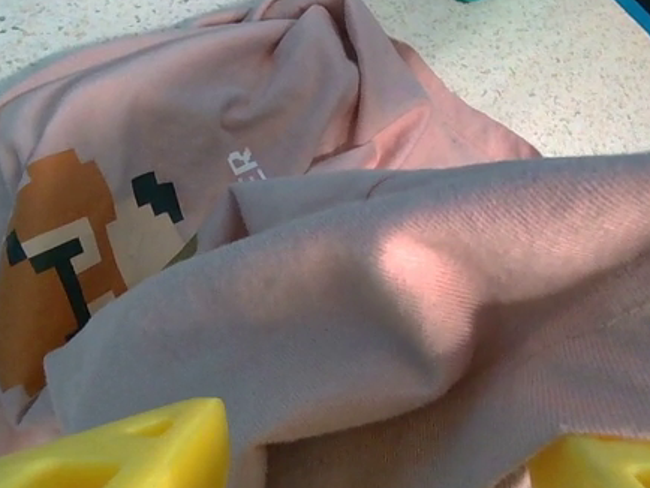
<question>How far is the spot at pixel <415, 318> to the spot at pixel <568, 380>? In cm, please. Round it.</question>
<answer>About 2 centimeters.</answer>
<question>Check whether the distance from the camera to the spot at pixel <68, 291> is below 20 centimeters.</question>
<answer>no</answer>
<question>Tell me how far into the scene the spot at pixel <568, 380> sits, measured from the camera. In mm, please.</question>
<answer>Roughly 78 millimeters.</answer>
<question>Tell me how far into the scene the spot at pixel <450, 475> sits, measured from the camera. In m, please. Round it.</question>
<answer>I'd say 0.09 meters.</answer>
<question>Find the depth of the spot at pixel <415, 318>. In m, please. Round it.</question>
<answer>About 0.09 meters.</answer>
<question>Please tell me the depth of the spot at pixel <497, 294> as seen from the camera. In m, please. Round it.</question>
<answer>Roughly 0.08 meters from the viewpoint.</answer>
